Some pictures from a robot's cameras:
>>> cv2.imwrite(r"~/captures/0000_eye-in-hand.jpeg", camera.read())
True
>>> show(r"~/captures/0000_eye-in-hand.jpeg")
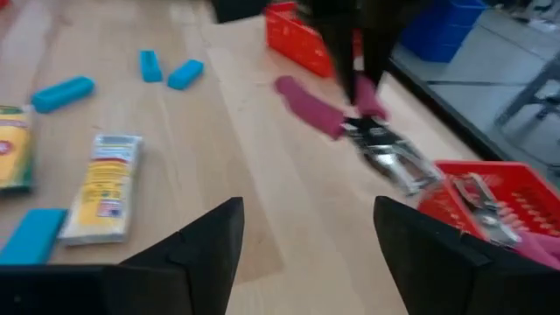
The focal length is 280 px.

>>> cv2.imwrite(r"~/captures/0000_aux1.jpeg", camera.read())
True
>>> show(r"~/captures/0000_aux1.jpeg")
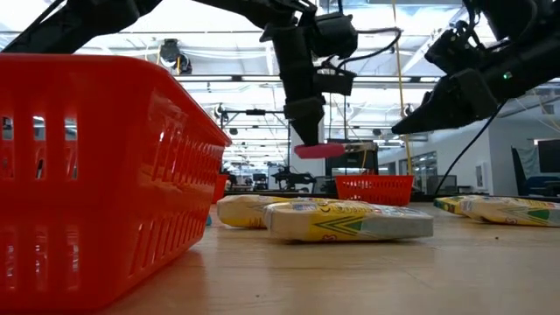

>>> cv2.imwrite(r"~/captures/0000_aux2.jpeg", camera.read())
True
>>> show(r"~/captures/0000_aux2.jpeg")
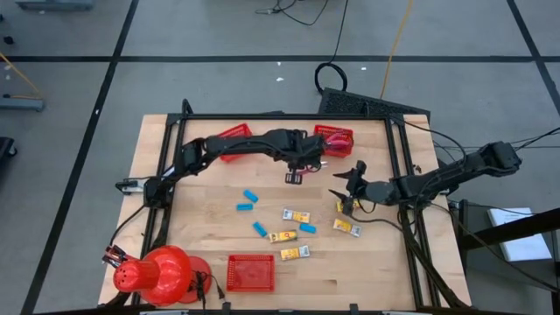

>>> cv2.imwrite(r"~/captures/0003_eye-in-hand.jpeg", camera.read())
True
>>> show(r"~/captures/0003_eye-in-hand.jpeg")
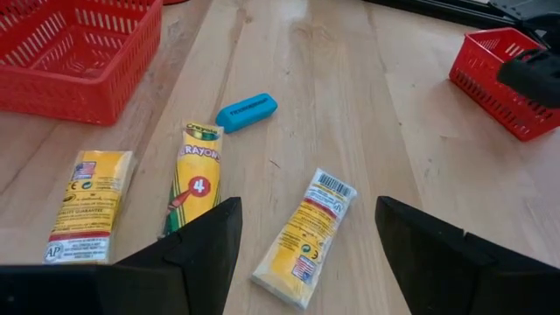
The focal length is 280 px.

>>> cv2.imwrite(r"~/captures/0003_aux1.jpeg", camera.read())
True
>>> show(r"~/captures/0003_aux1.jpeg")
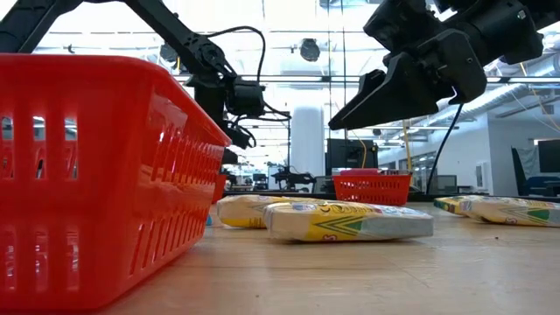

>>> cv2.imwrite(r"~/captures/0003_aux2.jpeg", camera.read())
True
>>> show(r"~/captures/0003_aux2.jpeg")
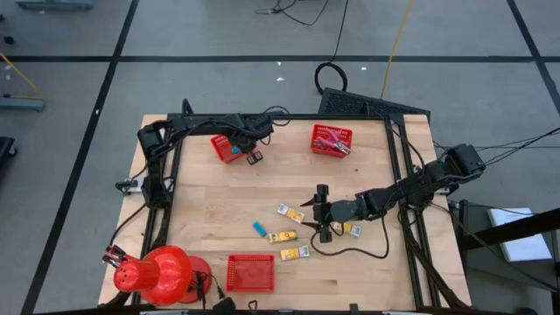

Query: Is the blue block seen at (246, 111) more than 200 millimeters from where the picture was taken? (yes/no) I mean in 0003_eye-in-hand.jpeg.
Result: yes
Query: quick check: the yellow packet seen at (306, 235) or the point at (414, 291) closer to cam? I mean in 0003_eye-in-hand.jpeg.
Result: the point at (414, 291)
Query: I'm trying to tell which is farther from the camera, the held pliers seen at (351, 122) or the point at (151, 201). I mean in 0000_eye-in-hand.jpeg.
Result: the point at (151, 201)
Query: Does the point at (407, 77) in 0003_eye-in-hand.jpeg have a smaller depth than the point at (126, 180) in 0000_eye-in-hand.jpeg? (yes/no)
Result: no
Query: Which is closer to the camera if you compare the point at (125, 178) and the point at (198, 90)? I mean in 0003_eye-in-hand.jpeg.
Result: the point at (125, 178)
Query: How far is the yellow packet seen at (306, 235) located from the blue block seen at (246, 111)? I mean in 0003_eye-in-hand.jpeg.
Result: roughly 126 millimeters
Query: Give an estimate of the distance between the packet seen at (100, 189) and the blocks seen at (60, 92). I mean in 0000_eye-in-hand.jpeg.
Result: roughly 144 millimeters
